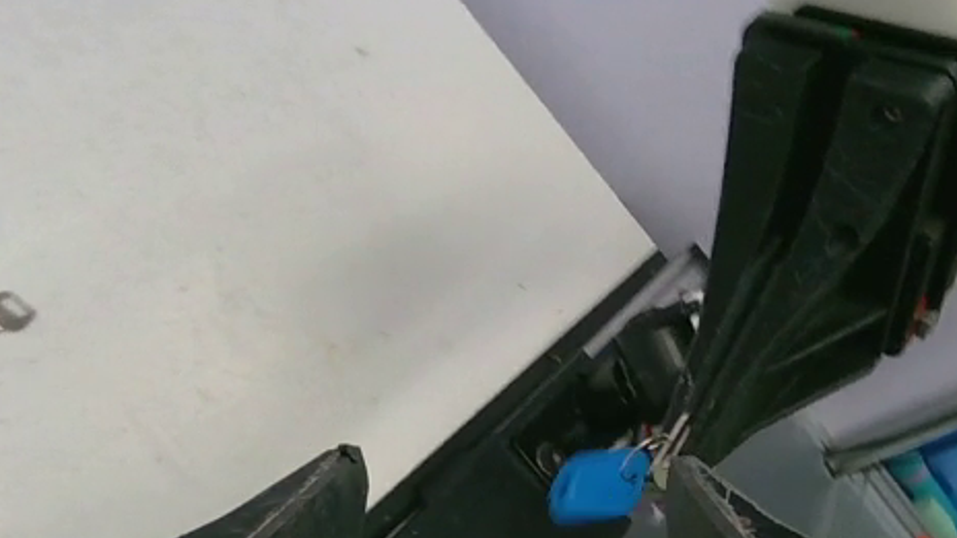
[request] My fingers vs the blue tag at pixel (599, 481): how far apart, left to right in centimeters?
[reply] 2.2 to the right
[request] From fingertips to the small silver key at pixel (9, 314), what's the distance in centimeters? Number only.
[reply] 43.8
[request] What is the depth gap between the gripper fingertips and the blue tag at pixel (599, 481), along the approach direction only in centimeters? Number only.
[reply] 4.8
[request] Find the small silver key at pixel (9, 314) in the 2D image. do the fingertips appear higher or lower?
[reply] lower
